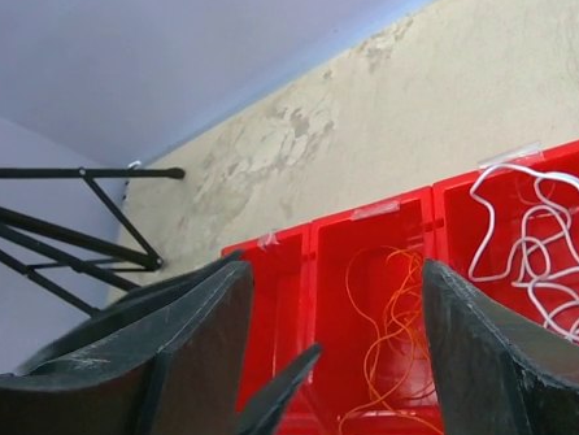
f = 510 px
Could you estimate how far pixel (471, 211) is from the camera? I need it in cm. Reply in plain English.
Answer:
The camera is separated from pixel (471, 211) by 37.1 cm.
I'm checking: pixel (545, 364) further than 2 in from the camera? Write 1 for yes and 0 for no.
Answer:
1
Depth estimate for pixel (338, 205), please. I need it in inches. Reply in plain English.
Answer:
In camera coordinates, pixel (338, 205) has a depth of 21.7 in.
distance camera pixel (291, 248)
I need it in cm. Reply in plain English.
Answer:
In camera coordinates, pixel (291, 248) has a depth of 48.9 cm.
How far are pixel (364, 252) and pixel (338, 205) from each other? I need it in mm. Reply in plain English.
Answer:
Going straight from pixel (364, 252) to pixel (338, 205) covers 86 mm.
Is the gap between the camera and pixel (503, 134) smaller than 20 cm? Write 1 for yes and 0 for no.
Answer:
0
